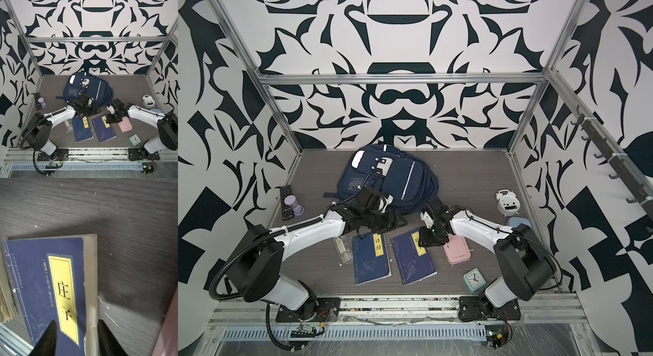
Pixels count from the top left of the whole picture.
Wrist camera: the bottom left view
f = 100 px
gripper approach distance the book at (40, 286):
4.0 centimeters
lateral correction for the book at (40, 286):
left
